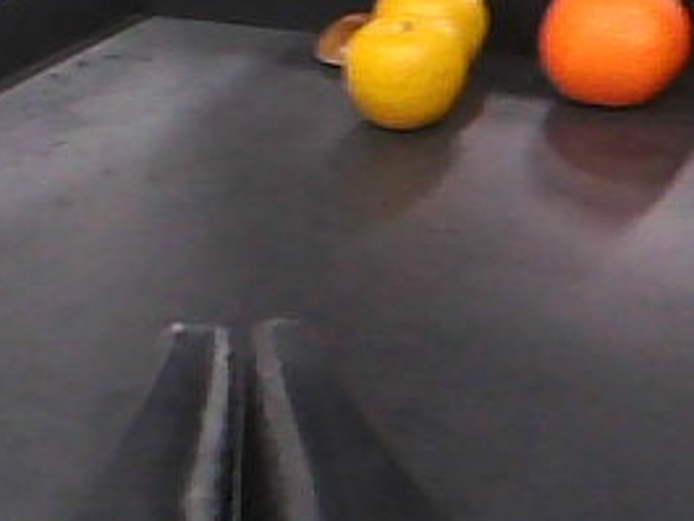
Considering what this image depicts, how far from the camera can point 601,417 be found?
1.973 ft

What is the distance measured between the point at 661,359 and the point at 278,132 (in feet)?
1.18

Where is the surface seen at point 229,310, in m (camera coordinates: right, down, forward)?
(-0.063, 0.027, 0.694)

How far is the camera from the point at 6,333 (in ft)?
2.25

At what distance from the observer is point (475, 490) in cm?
56.0

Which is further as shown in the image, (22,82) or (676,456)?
(22,82)

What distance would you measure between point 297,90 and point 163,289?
30.6 cm

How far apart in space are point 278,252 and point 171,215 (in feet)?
0.28

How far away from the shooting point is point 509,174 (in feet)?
2.72

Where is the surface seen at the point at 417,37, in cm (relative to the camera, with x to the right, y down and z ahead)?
(4.8, -15.1, 87.6)

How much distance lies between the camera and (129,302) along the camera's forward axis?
707mm

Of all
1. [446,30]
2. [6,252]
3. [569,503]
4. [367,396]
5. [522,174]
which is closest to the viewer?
[569,503]

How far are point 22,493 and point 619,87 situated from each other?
19.74 inches

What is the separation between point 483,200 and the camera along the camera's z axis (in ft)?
2.62

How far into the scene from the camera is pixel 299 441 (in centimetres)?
9.6

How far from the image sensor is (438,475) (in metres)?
0.57

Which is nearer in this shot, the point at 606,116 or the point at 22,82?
the point at 606,116

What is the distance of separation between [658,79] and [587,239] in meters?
0.20

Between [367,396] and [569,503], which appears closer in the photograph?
[569,503]

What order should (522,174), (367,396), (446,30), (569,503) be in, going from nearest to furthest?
(569,503) < (367,396) < (522,174) < (446,30)

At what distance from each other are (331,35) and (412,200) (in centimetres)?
28.1

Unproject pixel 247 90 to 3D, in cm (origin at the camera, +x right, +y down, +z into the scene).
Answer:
(-7.7, -13.0, 98.7)

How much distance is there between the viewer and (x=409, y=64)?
0.86m
